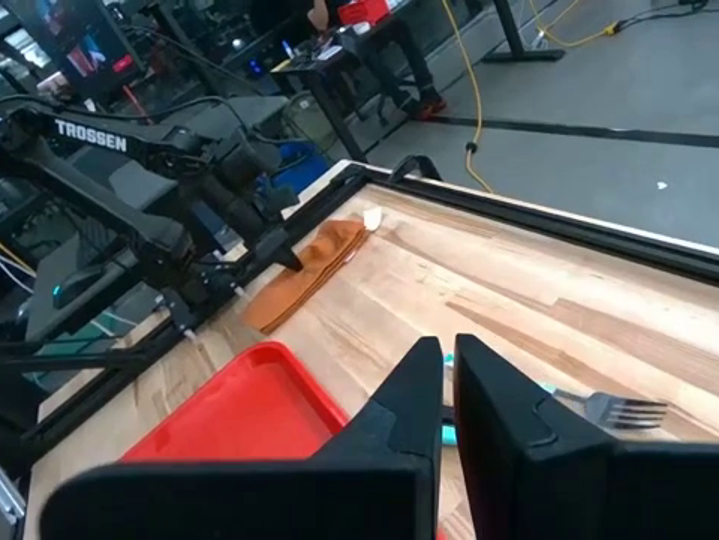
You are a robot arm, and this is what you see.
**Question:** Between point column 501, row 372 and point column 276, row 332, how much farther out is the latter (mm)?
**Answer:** approximately 634 millimetres

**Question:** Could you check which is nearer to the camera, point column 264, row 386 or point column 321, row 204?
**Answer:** point column 264, row 386

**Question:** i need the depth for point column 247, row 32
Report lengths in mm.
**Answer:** approximately 3367 millimetres

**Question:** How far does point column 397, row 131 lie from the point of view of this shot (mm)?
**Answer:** approximately 3485 millimetres

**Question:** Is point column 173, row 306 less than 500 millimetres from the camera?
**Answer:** no

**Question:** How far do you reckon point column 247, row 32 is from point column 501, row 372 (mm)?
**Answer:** approximately 3756 millimetres

